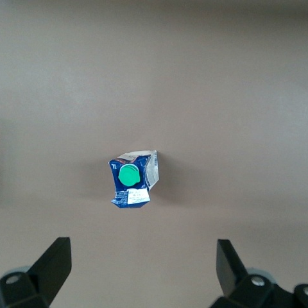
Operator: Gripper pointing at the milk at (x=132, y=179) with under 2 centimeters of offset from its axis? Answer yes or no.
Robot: No
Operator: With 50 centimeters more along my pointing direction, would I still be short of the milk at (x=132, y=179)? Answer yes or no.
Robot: No
